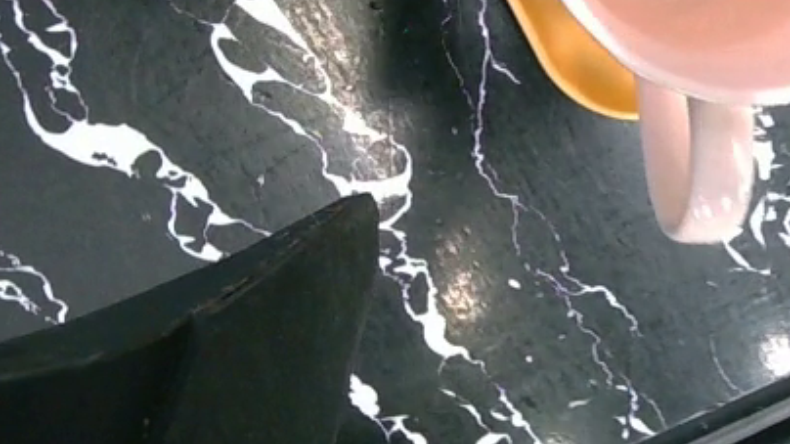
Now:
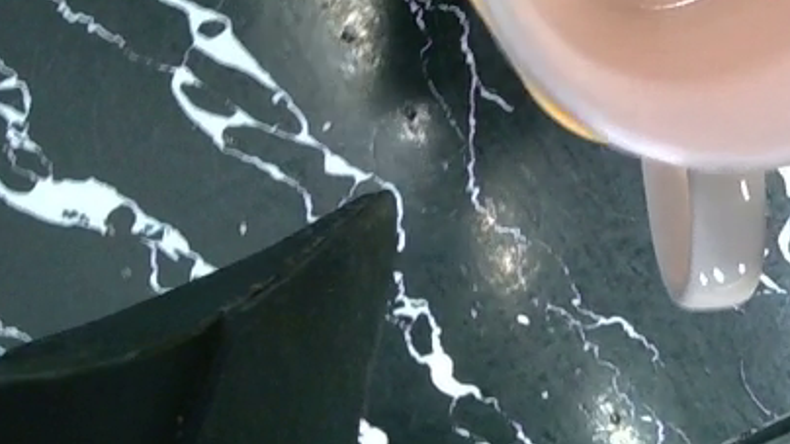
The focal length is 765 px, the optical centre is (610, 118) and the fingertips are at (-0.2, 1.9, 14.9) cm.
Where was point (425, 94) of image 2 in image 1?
[441, 64]
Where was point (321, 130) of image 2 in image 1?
[343, 90]
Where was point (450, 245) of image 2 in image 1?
[452, 208]
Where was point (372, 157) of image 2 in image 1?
[388, 119]
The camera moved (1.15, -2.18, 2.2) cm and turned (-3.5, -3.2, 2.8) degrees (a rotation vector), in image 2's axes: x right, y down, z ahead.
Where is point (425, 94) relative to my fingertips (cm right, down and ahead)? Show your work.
Same point in image 1: (441, 64)
Lens distortion: small
Without the rotation = (441, 64) rotated by (3.5, 3.2, -2.8) degrees = (481, 25)
Shift in y = 25 - 94 = -69 px
Pixels from centre = 25 - 118 = -93 px
Depth = (focal length · move down - pixels from centre · move ahead) / shift = (765 · (-2.18) - (-93) · 2.2) / (-69) = (-1667.7 - (-204.6)) / (-69) = -1463.1 / (-69) = 21.2 cm
Right of the camera = (x - centre x) · depth / focal length = (425 - 610) · 21.2 / 765 = -5.1 cm
Down from the camera = (y - centre y) · depth / focal length = (94 - 118) · 21.2 / 765 = -0.7 cm
Offset = (right, down, depth) - fingertips = (-5.1, -0.7, 21.2) - (-0.2, 1.9, 14.9) = (-4.9, -2.6, 6.3) cm
Is that point where the fingertips would close? no
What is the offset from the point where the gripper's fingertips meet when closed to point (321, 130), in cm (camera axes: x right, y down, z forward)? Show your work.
Same point in image 1: (343, 90)
Lens distortion: small
Without the rotation = (343, 90) rotated by (3.5, 3.2, -2.8) degrees = (387, 56)
Shift in y = 56 - 130 = -74 px
Pixels from centre = 56 - 118 = -62 px
Depth = (focal length · move down - pixels from centre · move ahead) / shift = (765 · (-2.18) - (-62) · 2.2) / (-74) = (-1667.7 - (-136.4)) / (-74) = -1531.3 / (-74) = 20.7 cm
Right of the camera = (x - centre x) · depth / focal length = (321 - 610) · 20.7 / 765 = -7.8 cm
Down from the camera = (y - centre y) · depth / focal length = (130 - 118) · 20.7 / 765 = 0.3 cm
Offset = (right, down, depth) - fingertips = (-7.8, 0.3, 20.7) - (-0.2, 1.9, 14.9) = (-7.6, -1.6, 5.8) cm
Is that point where the fingertips would close? no
